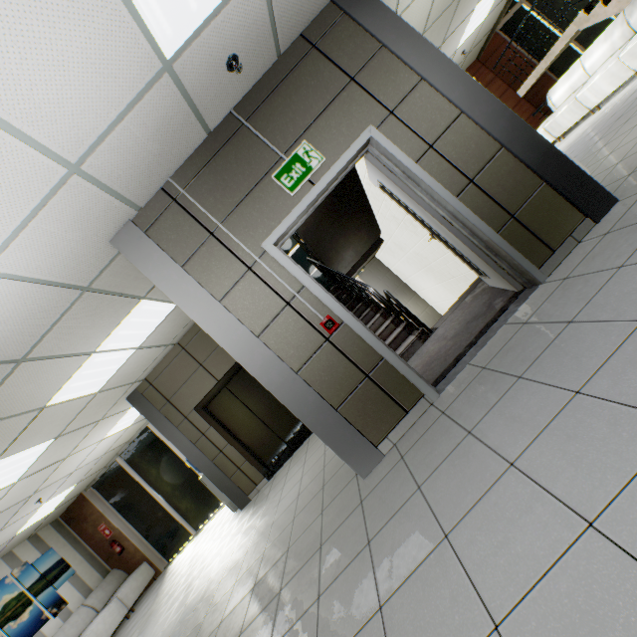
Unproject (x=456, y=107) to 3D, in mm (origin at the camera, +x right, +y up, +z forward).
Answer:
(1303, 1989, 3010)

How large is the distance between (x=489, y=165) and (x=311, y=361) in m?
2.48

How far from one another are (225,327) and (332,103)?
2.38m

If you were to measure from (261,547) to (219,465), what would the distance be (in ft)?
9.84

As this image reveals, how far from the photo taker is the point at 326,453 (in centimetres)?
451

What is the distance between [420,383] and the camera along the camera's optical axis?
292cm

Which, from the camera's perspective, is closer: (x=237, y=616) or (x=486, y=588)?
(x=486, y=588)

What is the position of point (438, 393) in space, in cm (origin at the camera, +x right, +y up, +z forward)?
(112, -70, 298)

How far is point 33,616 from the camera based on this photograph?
723 centimetres

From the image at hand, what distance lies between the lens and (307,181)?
3.04m

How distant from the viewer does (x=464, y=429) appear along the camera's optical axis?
221cm

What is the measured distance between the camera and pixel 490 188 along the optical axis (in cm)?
298

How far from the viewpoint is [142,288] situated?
13.5 feet

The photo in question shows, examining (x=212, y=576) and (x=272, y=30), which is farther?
(x=212, y=576)

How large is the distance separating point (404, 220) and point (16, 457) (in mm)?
7282

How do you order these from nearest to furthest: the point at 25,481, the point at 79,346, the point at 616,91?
the point at 79,346
the point at 25,481
the point at 616,91

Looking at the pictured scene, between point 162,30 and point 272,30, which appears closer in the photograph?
point 162,30

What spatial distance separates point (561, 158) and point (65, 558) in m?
13.3

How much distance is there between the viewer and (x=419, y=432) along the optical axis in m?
2.71

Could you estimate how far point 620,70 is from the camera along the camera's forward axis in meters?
6.20

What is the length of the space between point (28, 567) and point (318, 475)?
9.09m

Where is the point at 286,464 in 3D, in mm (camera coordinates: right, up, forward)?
(-634, -2860, 6246)

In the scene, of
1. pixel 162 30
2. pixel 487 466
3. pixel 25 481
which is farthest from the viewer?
pixel 25 481
